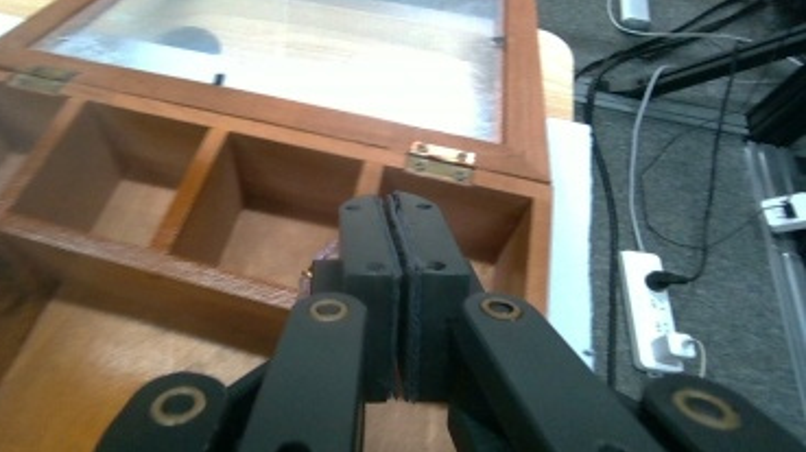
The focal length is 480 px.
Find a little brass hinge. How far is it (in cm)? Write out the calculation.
Pixel: (433, 160)
Endpoints: (410, 156), (472, 169)
Apparent span = sqrt((472 - 410)**2 + (169 - 156)**2) = 63 px
Real span ~ 2.4 cm
Distance = focal length * real span / apparent span = 480 * 2.4 / 63 = 18.3 cm
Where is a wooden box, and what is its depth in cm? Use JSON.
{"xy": [112, 197], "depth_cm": 22.8}
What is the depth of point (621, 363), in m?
0.821
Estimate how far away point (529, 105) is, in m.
0.213
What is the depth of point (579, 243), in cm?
22.0
